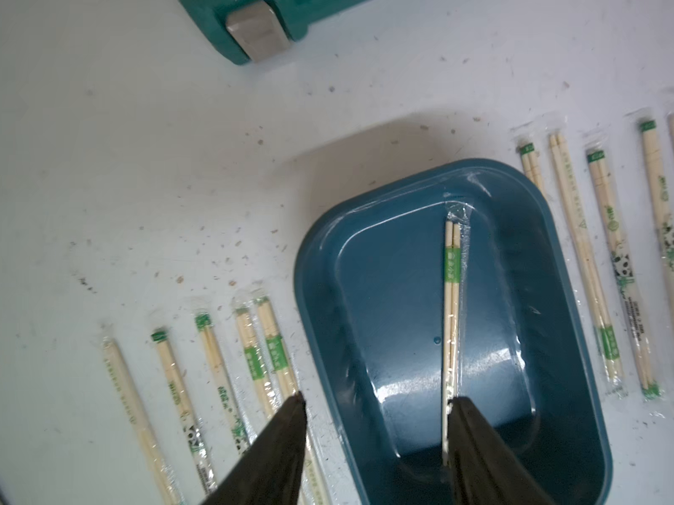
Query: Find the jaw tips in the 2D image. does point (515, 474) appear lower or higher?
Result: Lower.
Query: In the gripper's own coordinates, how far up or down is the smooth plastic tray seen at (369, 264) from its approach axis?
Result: Down by 2.6 cm.
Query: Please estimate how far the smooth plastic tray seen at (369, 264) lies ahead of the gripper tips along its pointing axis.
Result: 14.1 cm.
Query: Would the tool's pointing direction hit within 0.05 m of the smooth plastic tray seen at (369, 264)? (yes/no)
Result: Yes.
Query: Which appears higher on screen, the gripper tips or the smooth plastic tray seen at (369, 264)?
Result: The smooth plastic tray seen at (369, 264).
